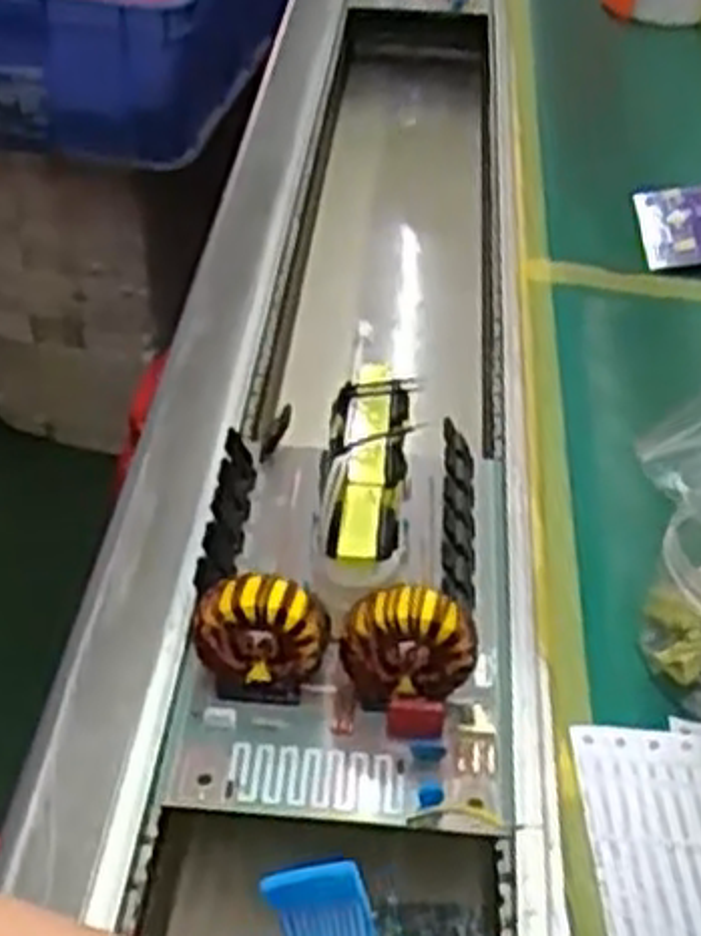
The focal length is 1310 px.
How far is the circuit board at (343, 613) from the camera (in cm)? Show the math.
Edge pixels: (361, 363), (361, 822)
Real size ≈ 19.7 cm
Apparent size = 822 - 363 = 459 px
Depth = focal length × real size / apparent size = 1310 × 19.7 / 459 = 56.2 cm
